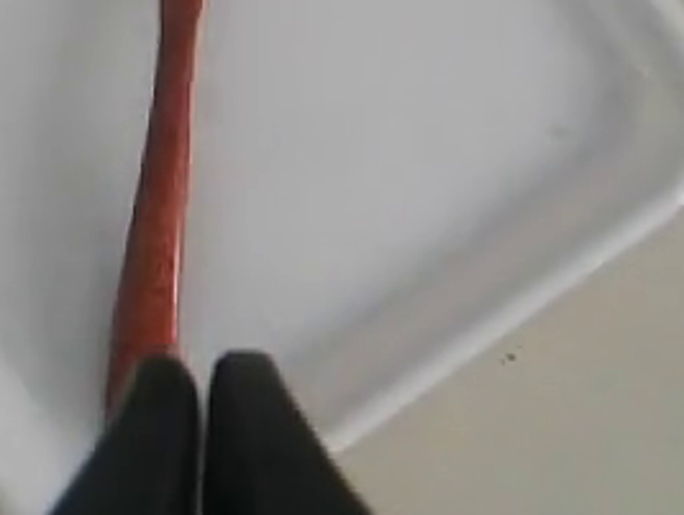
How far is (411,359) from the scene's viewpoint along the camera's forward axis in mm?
298

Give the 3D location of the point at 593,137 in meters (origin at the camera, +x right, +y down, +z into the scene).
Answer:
(0.059, -0.029, 0.306)

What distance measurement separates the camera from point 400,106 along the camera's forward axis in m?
0.298

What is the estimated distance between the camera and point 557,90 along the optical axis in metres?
0.304

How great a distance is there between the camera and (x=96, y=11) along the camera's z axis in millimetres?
286

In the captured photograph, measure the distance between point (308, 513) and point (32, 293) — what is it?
0.209m

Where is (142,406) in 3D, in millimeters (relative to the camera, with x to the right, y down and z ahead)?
(-16, 12, 104)

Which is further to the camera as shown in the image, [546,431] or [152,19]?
[546,431]

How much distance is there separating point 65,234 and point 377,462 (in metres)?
0.090

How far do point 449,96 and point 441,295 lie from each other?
4.7cm

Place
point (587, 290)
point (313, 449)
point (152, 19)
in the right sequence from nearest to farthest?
point (313, 449)
point (152, 19)
point (587, 290)

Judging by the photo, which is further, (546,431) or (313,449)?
(546,431)

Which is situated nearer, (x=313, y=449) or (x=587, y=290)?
(x=313, y=449)

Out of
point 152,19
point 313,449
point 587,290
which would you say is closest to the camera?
point 313,449

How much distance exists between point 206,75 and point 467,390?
0.096 m

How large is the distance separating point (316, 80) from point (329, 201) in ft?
0.093

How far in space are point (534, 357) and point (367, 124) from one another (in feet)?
0.221

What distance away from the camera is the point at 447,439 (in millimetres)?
306

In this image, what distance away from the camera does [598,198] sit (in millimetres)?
304

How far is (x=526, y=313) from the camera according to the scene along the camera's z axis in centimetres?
30.0

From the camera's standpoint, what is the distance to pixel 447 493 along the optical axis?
307mm

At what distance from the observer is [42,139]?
286 mm

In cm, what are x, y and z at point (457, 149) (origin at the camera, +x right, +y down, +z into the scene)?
(2.7, -2.5, 30.1)
